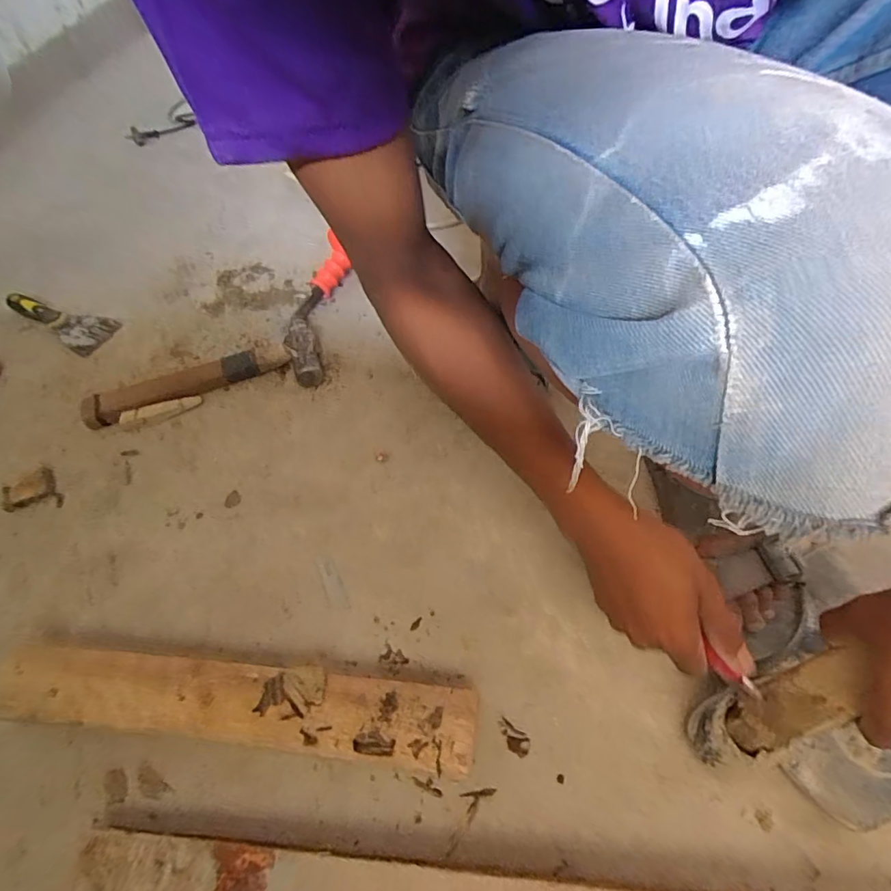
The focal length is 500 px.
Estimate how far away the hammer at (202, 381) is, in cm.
64.9
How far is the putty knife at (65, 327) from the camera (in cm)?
75.8
